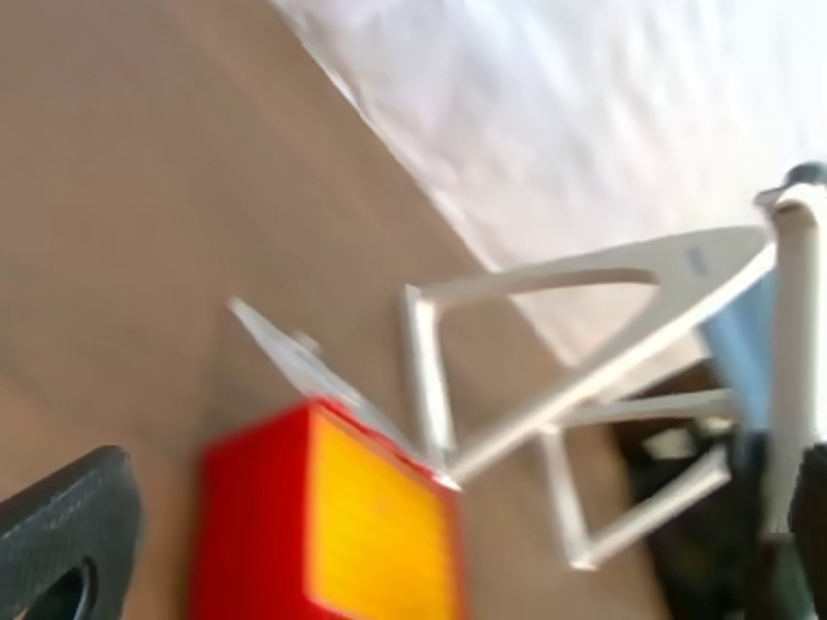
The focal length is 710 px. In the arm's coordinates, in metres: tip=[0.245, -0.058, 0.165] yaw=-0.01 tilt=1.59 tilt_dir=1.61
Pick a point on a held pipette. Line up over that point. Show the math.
Held pipette: pixel (810, 337)
Going straight down, the gripper lands: left of the image
Offset right in the image ≈ 0.104 m
Offset up in the image ≈ 0.137 m
Image right, in the arm's axes = (cos(yaw), sin(yaw)) = (cos(-0.01), sin(-0.01)) = (1.000, -0.010)
Image up, in the arm's axes = (-sin(yaw), cos(yaw)) = (0.010, 1.000)
Move = offset right * image right + offset up * image up = 0.104 * (1.000, -0.010) + 0.137 * (0.010, 1.000) = (0.105, 0.136) m
New position = tip + move = (0.245, -0.058) + (0.105, 0.136) = (0.350, 0.078) m
Length of the move = sqrt(0.105^2 + 0.136^2) = 0.172 m
Lined up before the move (within 0.02 m)? 0.172 >= 0.02, so no
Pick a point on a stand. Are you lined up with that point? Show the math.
Stand: pixel (596, 359)
Going straight down, the gripper lands: left of the image
Offset right in the image ≈ 0.213 m
Offset up in the image ≈ 0.332 m
Image right, in the arm's axes = (cos(yaw), sin(yaw)) = (cos(-0.01), sin(-0.01)) = (1.000, -0.010)
Image up, in the arm's axes = (-sin(yaw), cos(yaw)) = (0.010, 1.000)
Move = offset right * image right + offset up * image up = 0.213 * (1.000, -0.010) + 0.332 * (0.010, 1.000) = (0.216, 0.330) m
New position = tip + move = (0.245, -0.058) + (0.216, 0.330) = (0.461, 0.272) m
Length of the move = sqrt(0.216^2 + 0.330^2) = 0.394 m
Lined up (within 0.02 m)? 0.394 >= 0.02, so no
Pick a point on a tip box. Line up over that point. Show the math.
Tip box: pixel (321, 522)
Going straight down, the gripper lands: left of the image
Offset right in the image ≈ 0.094 m
Offset up in the image ≈ 0.120 m
Image right, in the arm's axes = (cos(yaw), sin(yaw)) = (cos(-0.01), sin(-0.01)) = (1.000, -0.010)
Image up, in the arm's axes = (-sin(yaw), cos(yaw)) = (0.010, 1.000)
Move = offset right * image right + offset up * image up = 0.094 * (1.000, -0.010) + 0.120 * (0.010, 1.000) = (0.095, 0.119) m
New position = tip + move = (0.245, -0.058) + (0.095, 0.119) = (0.340, 0.061) m
Length of the move = sqrt(0.095^2 + 0.119^2) = 0.152 m
Lined up before the move (within 0.02 m)? 0.152 >= 0.02, so no
